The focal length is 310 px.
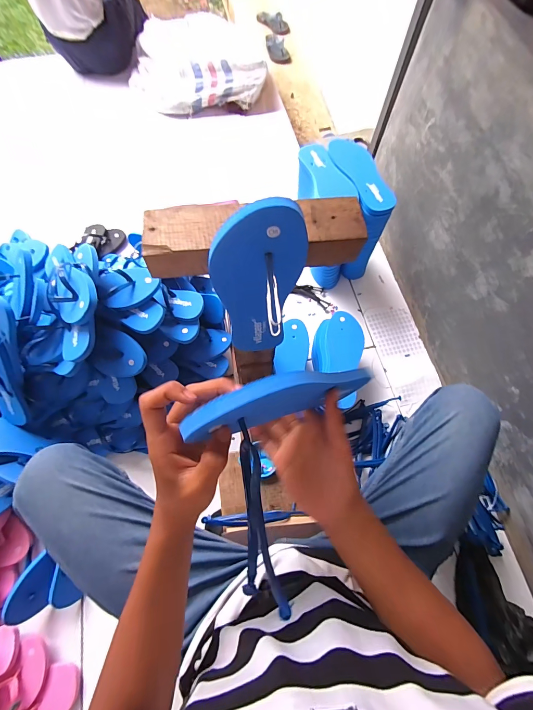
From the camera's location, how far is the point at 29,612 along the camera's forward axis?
1.937 ft

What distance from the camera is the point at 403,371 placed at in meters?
0.83

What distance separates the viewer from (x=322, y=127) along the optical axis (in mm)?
1396

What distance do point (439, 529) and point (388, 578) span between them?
0.578ft

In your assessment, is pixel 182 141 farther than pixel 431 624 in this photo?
Yes

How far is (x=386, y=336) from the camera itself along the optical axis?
0.88 meters

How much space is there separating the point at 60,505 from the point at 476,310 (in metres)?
0.82

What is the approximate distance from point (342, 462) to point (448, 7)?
859 mm

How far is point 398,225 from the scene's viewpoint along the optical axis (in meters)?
0.88

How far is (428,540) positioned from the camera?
0.45 m

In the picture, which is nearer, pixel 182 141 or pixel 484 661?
pixel 484 661

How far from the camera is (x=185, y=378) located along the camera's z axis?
2.500 feet

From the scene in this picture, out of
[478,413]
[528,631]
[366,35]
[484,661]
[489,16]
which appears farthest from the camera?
[366,35]

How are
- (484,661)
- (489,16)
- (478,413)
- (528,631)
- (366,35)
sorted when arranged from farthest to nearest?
(366,35), (528,631), (489,16), (478,413), (484,661)

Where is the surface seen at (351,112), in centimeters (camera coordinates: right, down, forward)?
(36.3, -104.1, 134.6)

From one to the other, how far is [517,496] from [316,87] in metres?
1.78

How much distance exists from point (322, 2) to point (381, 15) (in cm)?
40.8

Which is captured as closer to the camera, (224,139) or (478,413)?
(478,413)

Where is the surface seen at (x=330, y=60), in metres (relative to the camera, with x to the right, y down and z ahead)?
(0.304, -1.404, 1.495)

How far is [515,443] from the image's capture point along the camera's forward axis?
0.63 metres

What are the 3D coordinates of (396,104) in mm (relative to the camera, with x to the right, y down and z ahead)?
(331, -639, 800)

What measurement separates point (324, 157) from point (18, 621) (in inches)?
45.02

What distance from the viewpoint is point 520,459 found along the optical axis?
62.3 cm
